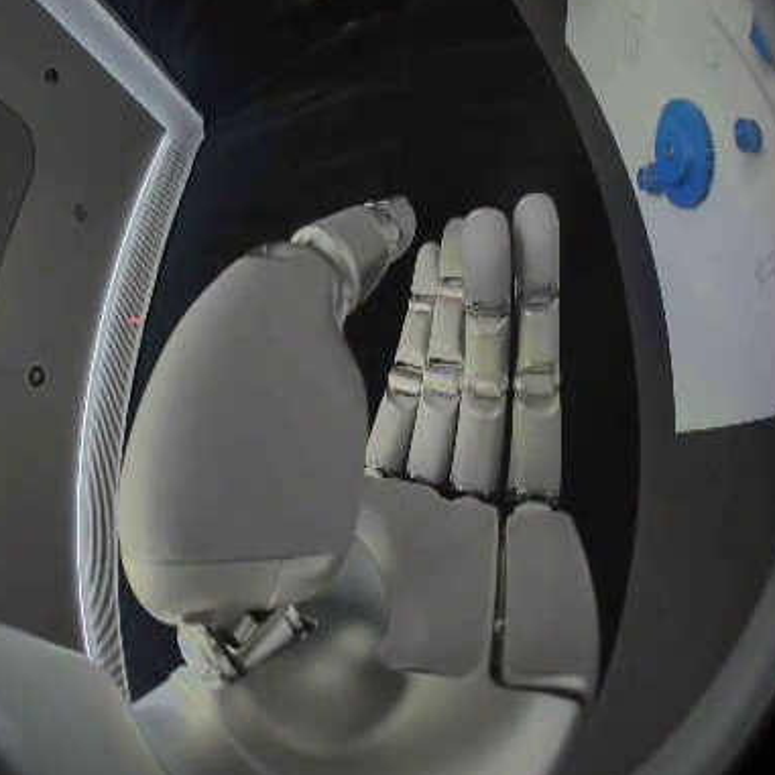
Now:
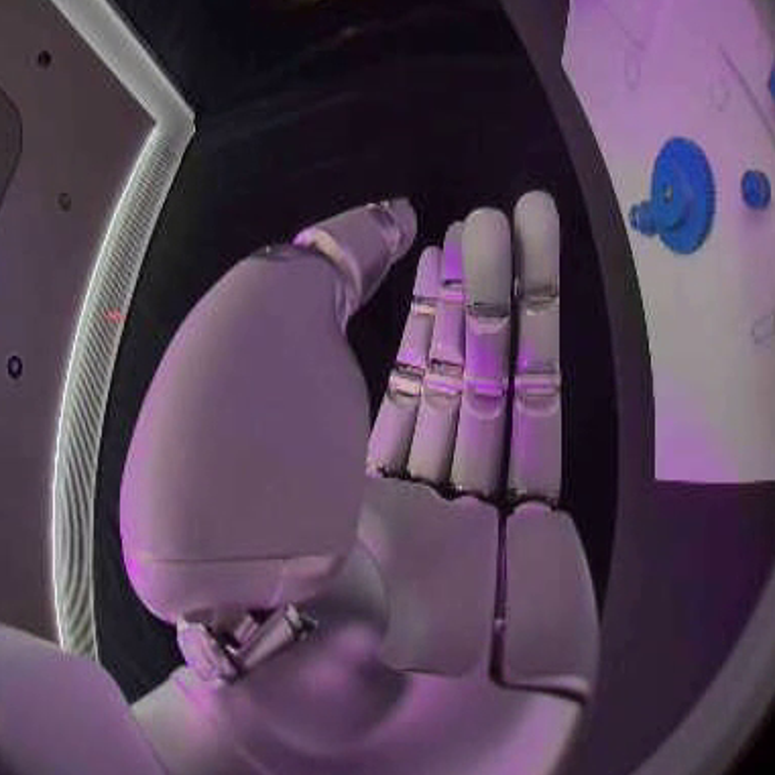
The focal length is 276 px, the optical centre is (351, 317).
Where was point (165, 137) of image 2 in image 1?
[176, 143]
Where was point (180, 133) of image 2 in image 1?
[190, 138]
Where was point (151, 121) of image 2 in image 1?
[161, 128]
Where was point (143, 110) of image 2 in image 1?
[152, 119]
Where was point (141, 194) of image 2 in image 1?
[154, 200]
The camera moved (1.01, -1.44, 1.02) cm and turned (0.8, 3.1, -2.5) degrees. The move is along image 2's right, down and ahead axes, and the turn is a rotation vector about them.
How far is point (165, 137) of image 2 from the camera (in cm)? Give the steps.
Match in image 1: (176, 143)
Lens distortion: too large to triangulate
Estimated depth: about 133.5 cm
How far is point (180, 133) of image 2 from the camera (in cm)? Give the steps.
Match in image 1: (190, 138)
Lens distortion: too large to triangulate
Estimated depth: about 140.3 cm
